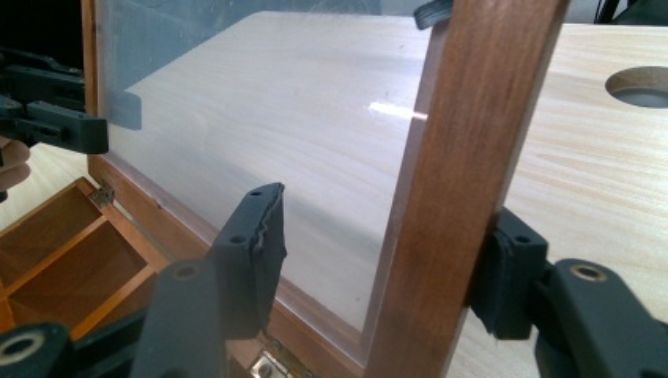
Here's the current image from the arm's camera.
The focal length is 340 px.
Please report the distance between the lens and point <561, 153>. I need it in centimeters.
20.9 centimeters
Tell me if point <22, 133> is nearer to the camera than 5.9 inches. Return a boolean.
False
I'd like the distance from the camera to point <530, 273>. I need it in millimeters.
70 millimeters
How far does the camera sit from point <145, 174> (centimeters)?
19.5 centimeters
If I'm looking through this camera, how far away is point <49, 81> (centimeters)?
23.2 centimeters
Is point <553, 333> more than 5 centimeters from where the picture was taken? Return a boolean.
True
